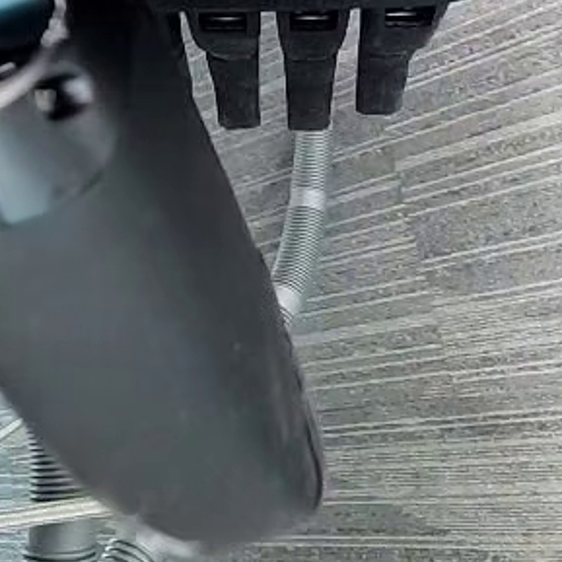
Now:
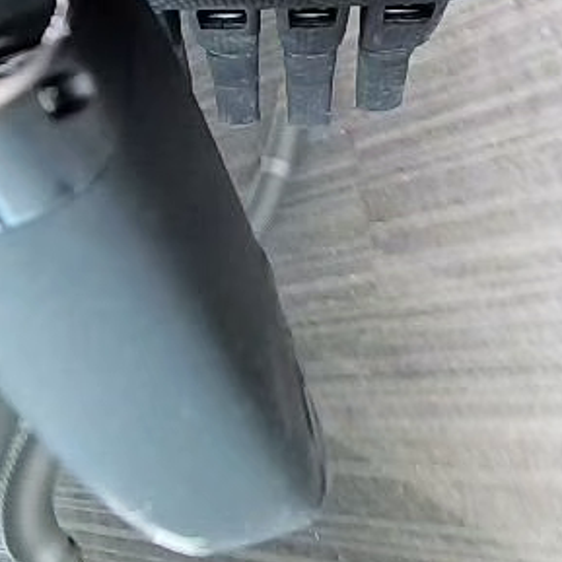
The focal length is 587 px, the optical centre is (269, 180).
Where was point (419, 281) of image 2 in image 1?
[475, 342]
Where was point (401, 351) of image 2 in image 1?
[460, 423]
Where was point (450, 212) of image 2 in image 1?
[508, 263]
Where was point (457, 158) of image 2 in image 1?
[512, 201]
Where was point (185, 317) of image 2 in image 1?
on the gripper
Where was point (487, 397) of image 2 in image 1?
out of view
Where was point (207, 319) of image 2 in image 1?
on the gripper
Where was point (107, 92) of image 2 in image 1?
on the gripper
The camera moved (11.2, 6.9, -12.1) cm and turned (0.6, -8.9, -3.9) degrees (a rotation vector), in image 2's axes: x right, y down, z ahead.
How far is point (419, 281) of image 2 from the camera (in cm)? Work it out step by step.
In image 1: (475, 342)
Lens distortion: small
With the camera's turn undone = (475, 342) rotated by (-0.6, 8.9, 3.9) degrees = (572, 378)
Disparity in x = 572 − 419 = 153 px
Pixels from centre = 572 − 269 = 303 px
Depth = (focal length × move right − pixels from centre × move ahead) ÷ disparity = (587 × 11.2 − 303 × (-12.1)) ÷ 153 = (6574.4 − (-3666.3)) ÷ 153 = 10240.7 ÷ 153 = 66.9 cm
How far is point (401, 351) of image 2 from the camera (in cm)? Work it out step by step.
In image 1: (460, 423)
Lens distortion: small
With the camera's turn undone = (460, 423) rotated by (-0.6, 8.9, 3.9) degrees = (549, 463)
Disparity in x = 549 − 401 = 148 px
Pixels from centre = 549 − 269 = 280 px
Depth = (focal length × move right − pixels from centre × move ahead) ÷ disparity = (587 × 11.2 − 280 × (-12.1)) ÷ 148 = (6574.4 − (-3388)) ÷ 148 = 9962.4 ÷ 148 = 67.3 cm
